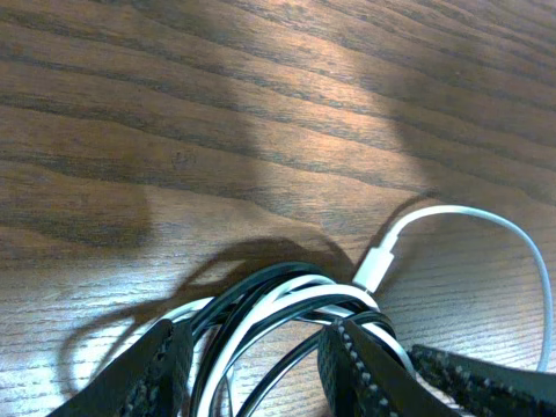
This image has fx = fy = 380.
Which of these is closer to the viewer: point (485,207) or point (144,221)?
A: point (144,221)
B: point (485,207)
A: point (144,221)
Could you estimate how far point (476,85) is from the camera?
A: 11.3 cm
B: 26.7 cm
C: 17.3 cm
C: 17.3 cm
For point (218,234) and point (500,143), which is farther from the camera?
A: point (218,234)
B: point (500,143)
B: point (500,143)
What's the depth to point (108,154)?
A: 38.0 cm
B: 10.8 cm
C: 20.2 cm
B: 10.8 cm
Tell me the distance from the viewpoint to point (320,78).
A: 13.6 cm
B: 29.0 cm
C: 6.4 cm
A: 13.6 cm
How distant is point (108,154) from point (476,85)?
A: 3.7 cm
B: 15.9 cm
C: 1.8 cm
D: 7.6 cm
B: 15.9 cm
